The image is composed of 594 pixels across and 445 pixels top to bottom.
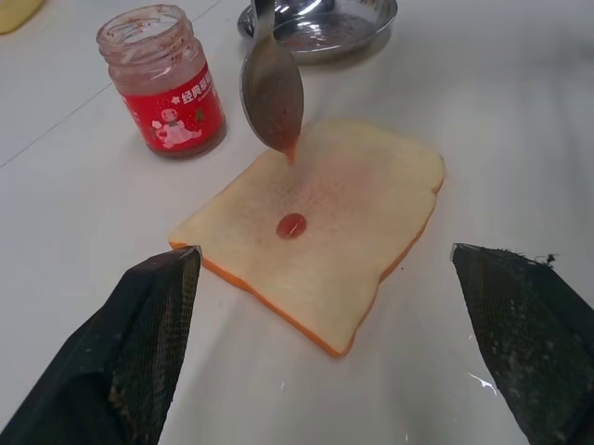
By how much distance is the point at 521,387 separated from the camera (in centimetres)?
7.3

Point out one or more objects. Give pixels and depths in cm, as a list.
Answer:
- bread slice (316, 228): 19.4 cm
- spoon (274, 87): 15.6 cm

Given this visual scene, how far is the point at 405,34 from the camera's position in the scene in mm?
335

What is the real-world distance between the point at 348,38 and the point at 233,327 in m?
0.275

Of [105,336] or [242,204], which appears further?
[242,204]

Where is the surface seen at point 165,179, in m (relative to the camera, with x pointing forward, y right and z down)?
(0.248, -0.090, -0.032)

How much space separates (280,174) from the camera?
22.2 centimetres

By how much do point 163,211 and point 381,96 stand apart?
0.180m

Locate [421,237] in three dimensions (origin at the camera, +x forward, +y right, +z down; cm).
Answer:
(19.5, 6.6, 0.6)

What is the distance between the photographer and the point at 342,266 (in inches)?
7.02

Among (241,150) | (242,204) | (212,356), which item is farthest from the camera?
(241,150)

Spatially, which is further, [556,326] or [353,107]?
[353,107]

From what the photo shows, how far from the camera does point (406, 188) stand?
8.14 inches

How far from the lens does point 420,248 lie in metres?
0.191

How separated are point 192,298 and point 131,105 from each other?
0.563ft

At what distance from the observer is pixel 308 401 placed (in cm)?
15.1

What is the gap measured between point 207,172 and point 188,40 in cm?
8.1

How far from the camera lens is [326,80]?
0.302 metres
